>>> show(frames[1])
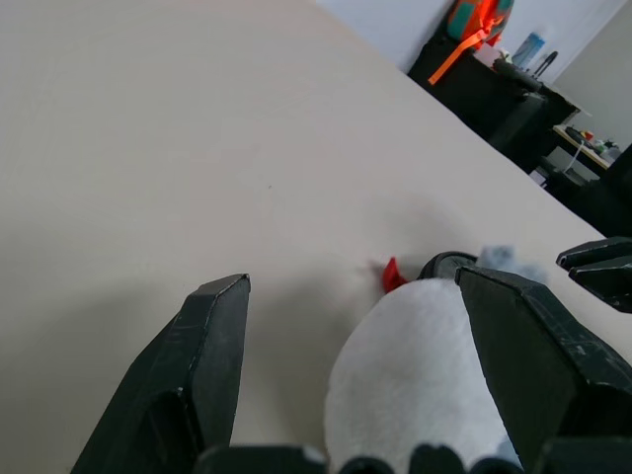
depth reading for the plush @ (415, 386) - 12.4 cm.
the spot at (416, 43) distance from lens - 113.2 cm.
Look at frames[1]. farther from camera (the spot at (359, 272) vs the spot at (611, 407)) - The spot at (359, 272).
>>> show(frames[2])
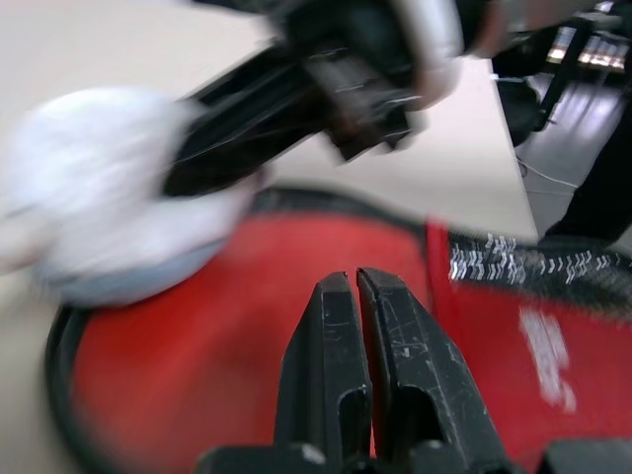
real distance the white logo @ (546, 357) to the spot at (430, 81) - 11.1 cm.
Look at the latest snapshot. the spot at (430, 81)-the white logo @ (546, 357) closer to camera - The spot at (430, 81).
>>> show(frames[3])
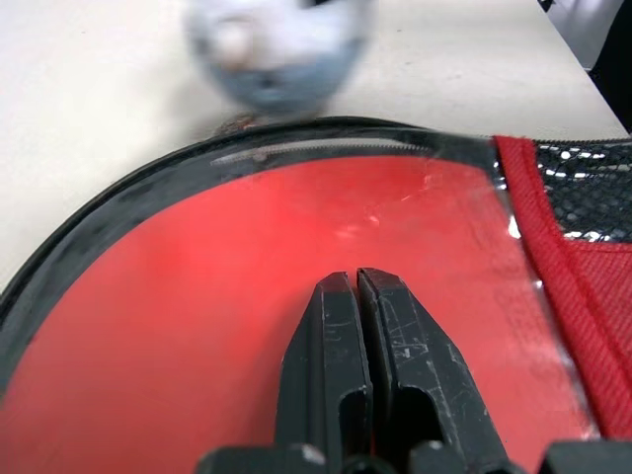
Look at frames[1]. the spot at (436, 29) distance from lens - 114.4 cm.
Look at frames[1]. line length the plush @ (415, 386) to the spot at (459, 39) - 121.5 cm.
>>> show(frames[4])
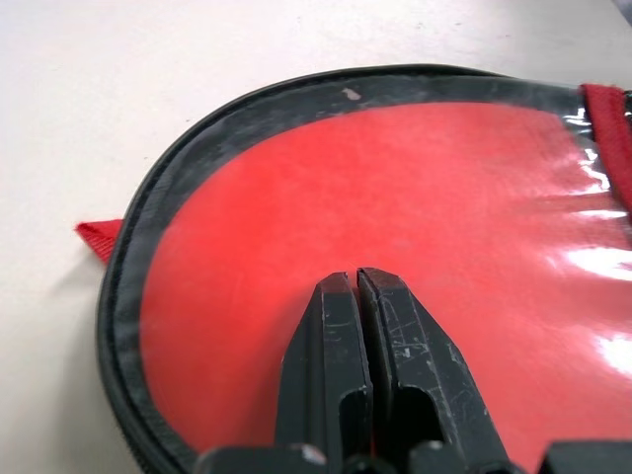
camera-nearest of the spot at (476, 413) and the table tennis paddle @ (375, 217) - The spot at (476, 413).
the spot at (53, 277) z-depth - 13.1 cm.
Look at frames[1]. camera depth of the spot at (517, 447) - 7.4 cm.
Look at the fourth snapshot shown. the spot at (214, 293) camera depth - 10.8 cm.
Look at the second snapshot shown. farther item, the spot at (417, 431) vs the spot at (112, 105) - The spot at (112, 105).
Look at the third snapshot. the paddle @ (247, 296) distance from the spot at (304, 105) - 9.1 cm.
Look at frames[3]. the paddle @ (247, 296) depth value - 10.8 cm.
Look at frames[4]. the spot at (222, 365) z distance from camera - 9.5 cm.
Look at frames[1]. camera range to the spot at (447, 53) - 112.8 cm.
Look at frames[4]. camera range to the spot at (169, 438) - 8.5 cm.
